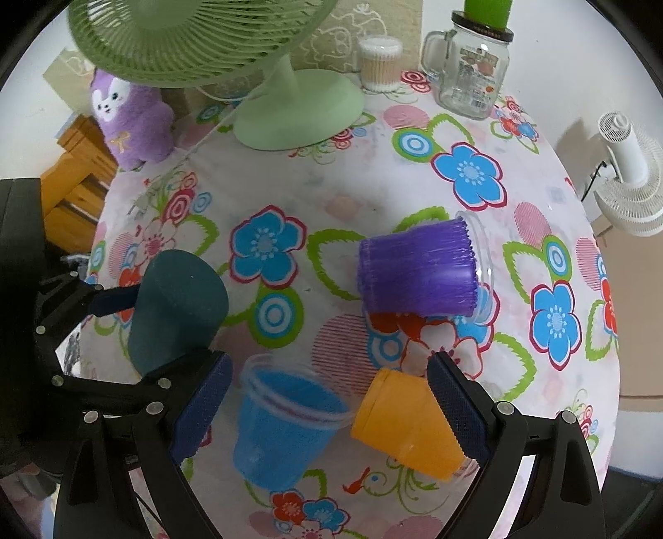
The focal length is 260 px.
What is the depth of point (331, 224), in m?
0.225
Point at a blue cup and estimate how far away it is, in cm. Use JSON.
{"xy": [281, 430], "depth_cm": 12.1}
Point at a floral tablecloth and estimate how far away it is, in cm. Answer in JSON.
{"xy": [352, 187], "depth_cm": 23.3}
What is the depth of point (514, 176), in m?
0.216
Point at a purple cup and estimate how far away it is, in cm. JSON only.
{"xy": [417, 269], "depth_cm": 14.4}
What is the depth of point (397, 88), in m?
0.273
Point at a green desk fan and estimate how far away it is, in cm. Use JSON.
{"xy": [296, 111], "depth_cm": 25.0}
